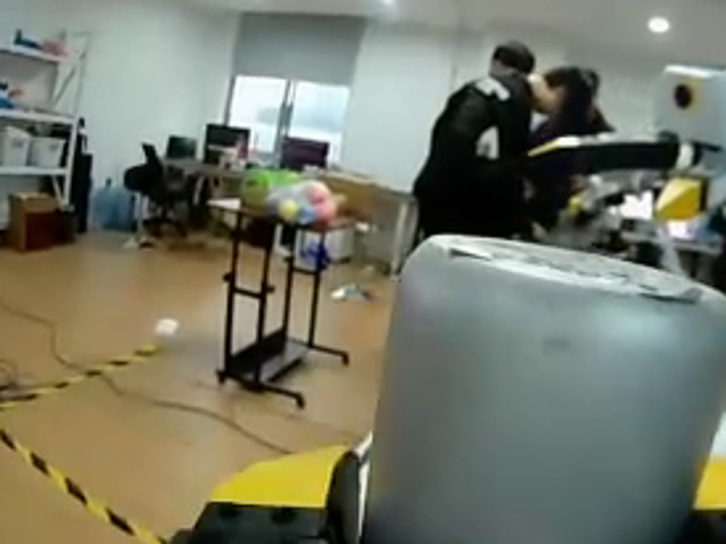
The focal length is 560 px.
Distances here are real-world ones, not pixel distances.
Q: distance between the point at x=170, y=80 and the point at x=170, y=394?

3.98 meters

Q: distance between the point at x=600, y=365 and the point at x=40, y=291?

3.50 meters

Q: distance between the point at x=191, y=188 and the point at x=172, y=1?

1.87 meters

